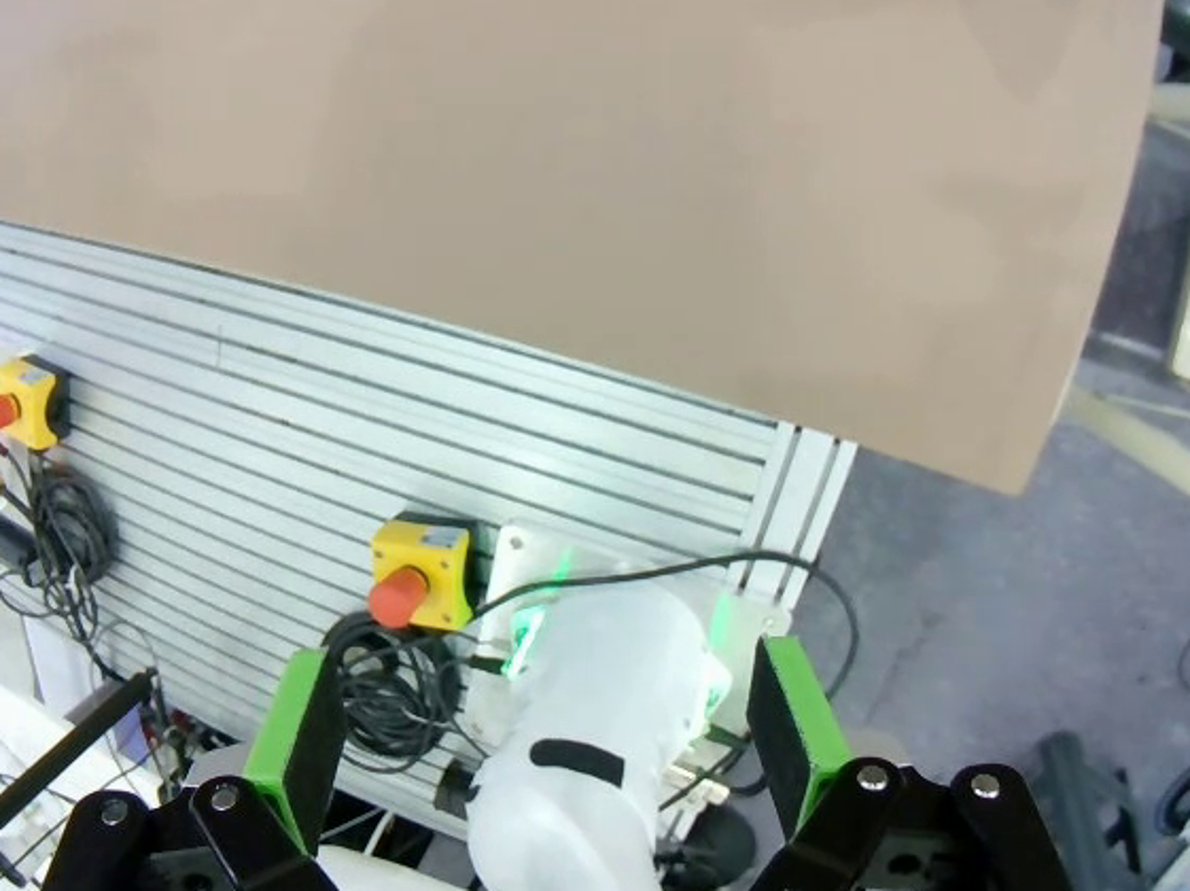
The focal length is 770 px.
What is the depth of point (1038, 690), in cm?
129.6
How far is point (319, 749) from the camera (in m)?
0.12
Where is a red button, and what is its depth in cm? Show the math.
Position in the image: (395, 597)
Edges: (380, 623), (414, 569)
Size in pixels = √((414 − 380)² + (623 − 569)²) = 64 px
Actual size ≈ 4.9 cm
Distance from the camera = focal length × actual size ÷ size in pixels = 770 × 4.9 ÷ 64 = 59.0 cm
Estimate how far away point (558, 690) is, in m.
0.50
